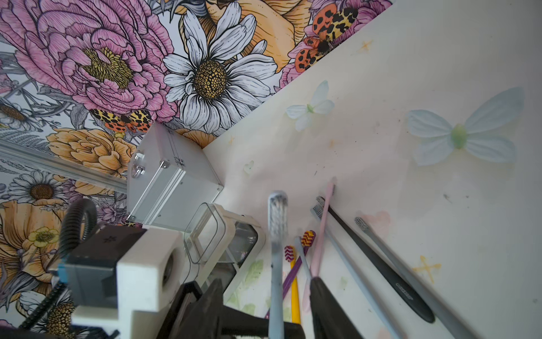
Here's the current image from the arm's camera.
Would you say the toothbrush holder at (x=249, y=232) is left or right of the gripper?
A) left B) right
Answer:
A
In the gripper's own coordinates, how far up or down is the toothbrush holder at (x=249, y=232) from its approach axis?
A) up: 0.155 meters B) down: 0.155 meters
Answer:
B
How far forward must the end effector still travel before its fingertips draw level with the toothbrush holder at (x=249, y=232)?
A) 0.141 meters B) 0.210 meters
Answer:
B
